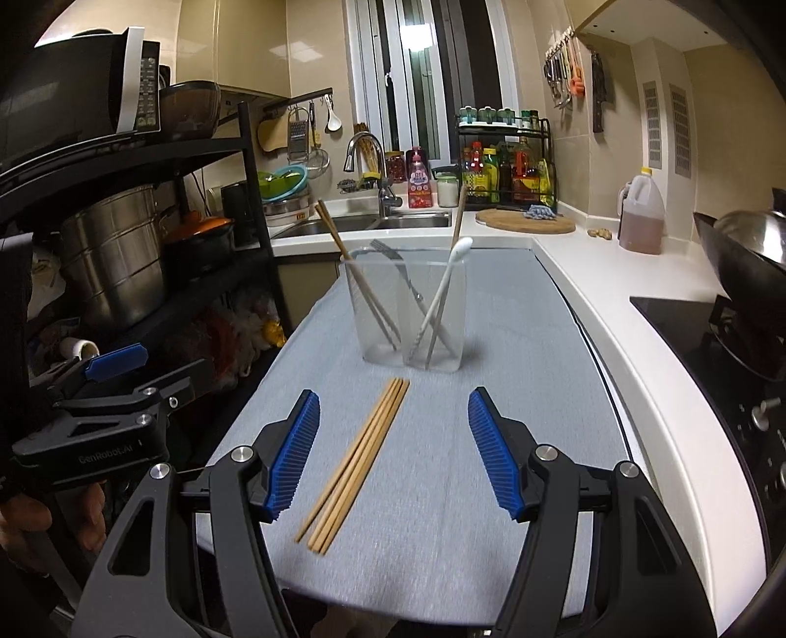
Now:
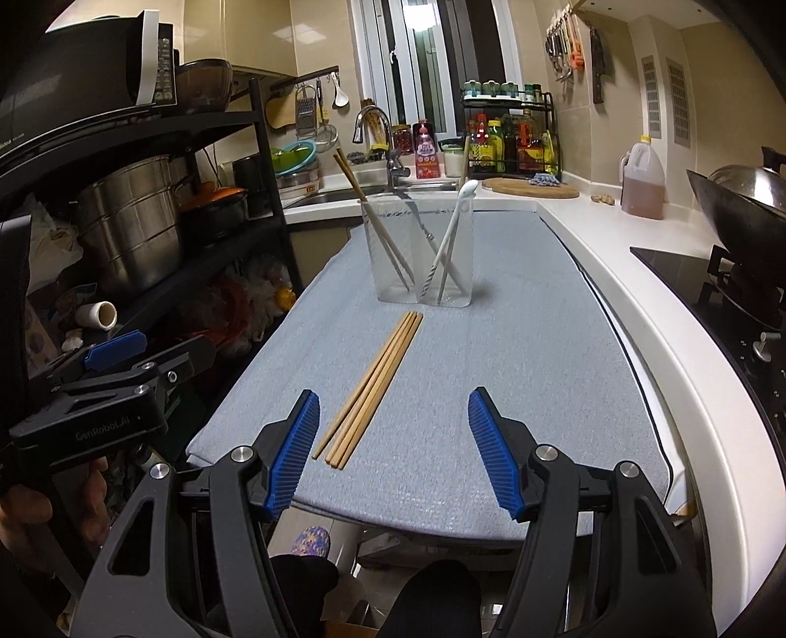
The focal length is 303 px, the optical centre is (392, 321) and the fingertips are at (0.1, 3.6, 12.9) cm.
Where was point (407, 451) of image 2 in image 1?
[389, 539]
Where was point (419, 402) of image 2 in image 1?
[402, 487]
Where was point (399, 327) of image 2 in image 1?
[384, 396]
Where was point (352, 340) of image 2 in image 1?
[335, 410]
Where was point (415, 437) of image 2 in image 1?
[397, 524]
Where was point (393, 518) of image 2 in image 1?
[374, 605]
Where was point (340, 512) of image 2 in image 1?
[323, 597]
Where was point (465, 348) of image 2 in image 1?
[452, 423]
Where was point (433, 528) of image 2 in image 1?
[412, 615]
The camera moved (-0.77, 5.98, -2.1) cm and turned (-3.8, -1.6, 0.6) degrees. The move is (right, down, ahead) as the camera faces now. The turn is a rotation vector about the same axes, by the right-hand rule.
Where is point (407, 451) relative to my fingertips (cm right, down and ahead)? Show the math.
Match in image 1: (389, 539)
Lens distortion: too large to triangulate
Depth ~ 23.8 cm
Right of the camera ~ 1.2 cm
Down from the camera ~ 10.9 cm
From the fingertips = (right, down, depth) - fingertips = (1.2, 10.9, 23.8) - (0.1, 3.6, 12.9) = (1.1, 7.3, 10.9) cm
Between the fingers? no
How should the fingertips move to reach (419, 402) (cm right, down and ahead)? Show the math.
Match in image 1: (402, 487)
Lens distortion: too large to triangulate
Depth ~ 28.3 cm
Right of the camera ~ 2.5 cm
Down from the camera ~ 7.8 cm
From the fingertips = (right, down, depth) - fingertips = (2.5, 7.8, 28.3) - (0.1, 3.6, 12.9) = (2.4, 4.2, 15.4) cm
Between the fingers? no
